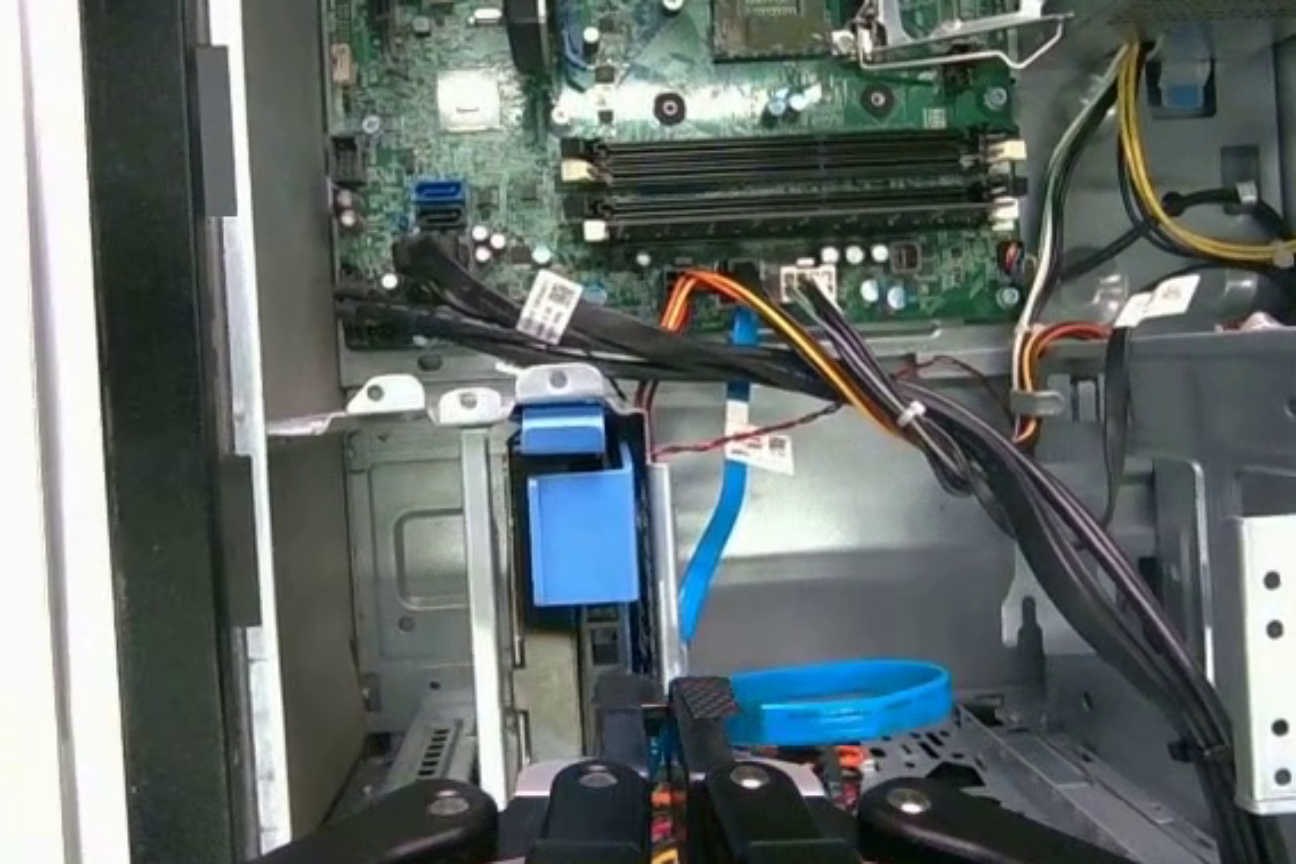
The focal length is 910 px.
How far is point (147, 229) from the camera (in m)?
0.160
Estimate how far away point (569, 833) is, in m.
0.102
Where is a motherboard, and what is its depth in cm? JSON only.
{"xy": [596, 78], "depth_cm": 31.9}
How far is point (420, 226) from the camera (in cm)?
31.6
